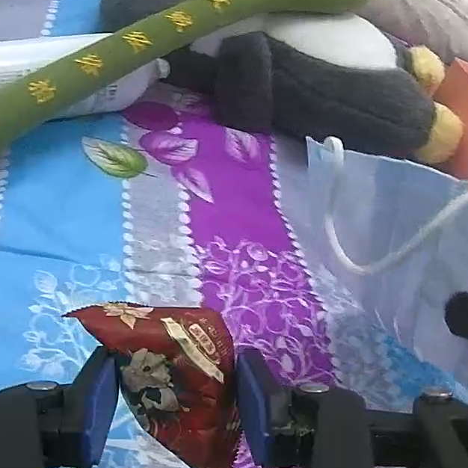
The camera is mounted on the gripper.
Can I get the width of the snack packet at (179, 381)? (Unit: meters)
0.034
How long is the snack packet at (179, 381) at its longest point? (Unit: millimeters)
50
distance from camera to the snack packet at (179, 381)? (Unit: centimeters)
14.2
